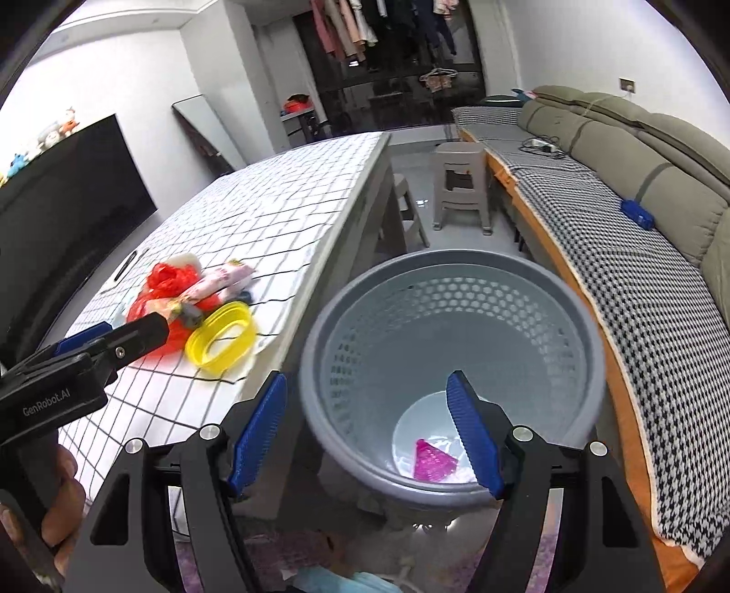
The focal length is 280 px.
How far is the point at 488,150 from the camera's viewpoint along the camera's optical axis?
1.392m

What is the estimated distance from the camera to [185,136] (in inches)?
64.69

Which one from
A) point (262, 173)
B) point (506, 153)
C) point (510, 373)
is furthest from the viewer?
point (506, 153)

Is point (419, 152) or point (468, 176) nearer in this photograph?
point (468, 176)

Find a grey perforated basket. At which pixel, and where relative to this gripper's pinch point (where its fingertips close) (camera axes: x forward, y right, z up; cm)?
(456, 292), offset (20.6, 11.1, 6.0)

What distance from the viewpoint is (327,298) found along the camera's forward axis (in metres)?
0.310

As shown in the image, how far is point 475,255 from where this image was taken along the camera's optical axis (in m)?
0.295

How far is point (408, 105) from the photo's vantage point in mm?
2866

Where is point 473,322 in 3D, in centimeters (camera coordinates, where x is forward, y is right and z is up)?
(34.9, 14.1, -1.5)

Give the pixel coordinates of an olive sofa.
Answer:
[639,151]

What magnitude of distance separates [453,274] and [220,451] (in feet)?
1.002

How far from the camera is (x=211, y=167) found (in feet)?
6.574

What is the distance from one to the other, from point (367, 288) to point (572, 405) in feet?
0.779

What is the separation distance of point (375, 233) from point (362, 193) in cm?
17.6

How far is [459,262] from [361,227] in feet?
0.693

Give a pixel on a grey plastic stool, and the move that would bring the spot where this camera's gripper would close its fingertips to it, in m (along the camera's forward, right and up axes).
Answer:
(461,183), offset (1.353, 0.567, 0.802)

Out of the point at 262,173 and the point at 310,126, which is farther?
the point at 310,126

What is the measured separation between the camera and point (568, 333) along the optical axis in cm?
21.4

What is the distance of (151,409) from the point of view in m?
0.203

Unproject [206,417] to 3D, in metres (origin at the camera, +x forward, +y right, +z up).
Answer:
(0.185, -0.126, -0.084)
